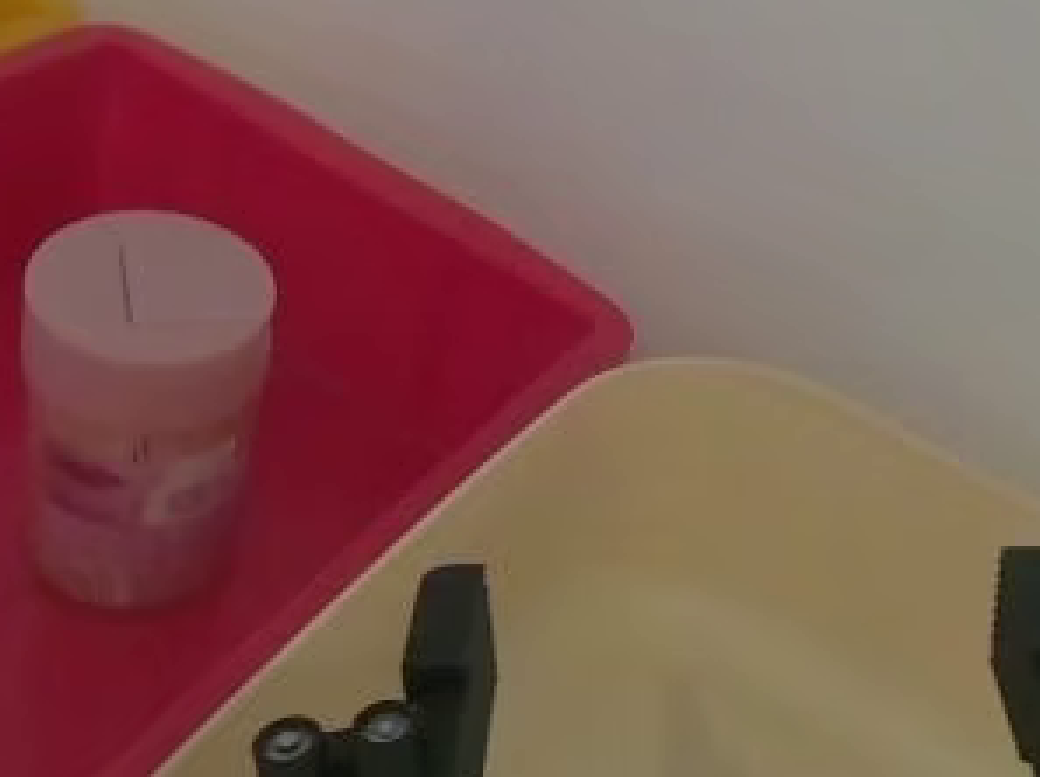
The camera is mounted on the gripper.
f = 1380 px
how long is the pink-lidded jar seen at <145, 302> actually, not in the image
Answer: 8.7cm.
